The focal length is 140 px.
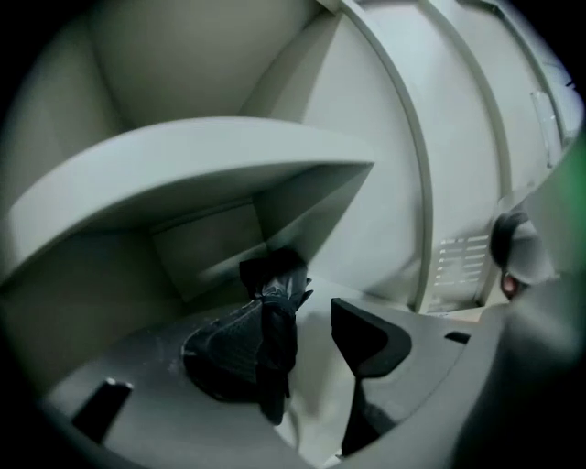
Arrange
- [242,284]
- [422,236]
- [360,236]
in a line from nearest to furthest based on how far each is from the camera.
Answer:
[422,236]
[360,236]
[242,284]

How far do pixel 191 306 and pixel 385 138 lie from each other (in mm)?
479

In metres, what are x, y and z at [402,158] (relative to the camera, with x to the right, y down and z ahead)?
(0.108, -0.075, 0.107)

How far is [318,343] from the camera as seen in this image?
0.147m

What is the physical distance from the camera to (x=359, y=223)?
0.174 metres

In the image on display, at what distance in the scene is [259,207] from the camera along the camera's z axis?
375 millimetres

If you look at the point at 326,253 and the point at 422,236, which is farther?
the point at 326,253

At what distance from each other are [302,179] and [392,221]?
5.87 inches

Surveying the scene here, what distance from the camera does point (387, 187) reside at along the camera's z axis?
0.130 metres

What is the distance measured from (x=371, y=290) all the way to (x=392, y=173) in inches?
6.76

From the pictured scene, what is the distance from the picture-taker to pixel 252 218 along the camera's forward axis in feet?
1.328

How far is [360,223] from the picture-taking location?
17.3 centimetres

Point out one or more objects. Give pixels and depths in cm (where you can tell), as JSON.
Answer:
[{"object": "shelf", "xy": [201, 164], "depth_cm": 4.0}, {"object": "black folded umbrella", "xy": [273, 317]}]

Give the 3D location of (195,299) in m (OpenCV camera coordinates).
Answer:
(-0.263, 0.175, 0.304)

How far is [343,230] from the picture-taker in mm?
199

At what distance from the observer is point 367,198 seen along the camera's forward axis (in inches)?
6.01

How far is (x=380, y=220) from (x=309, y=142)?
13.0 centimetres

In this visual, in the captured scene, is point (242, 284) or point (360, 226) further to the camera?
point (242, 284)
